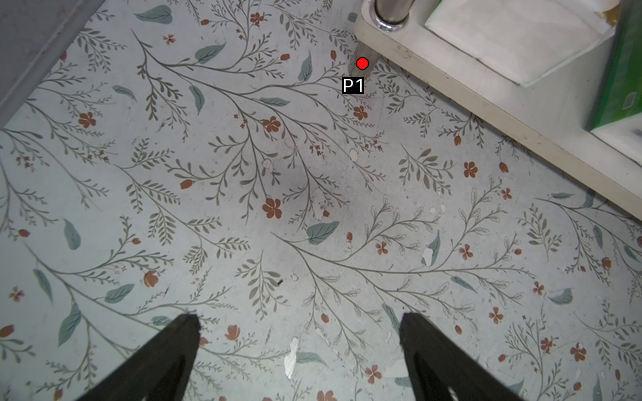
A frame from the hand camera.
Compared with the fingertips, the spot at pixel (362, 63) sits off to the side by 5.3 centimeters to the right.
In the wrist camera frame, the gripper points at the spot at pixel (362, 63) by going up.
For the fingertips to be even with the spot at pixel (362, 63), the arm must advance 17.6 centimeters.
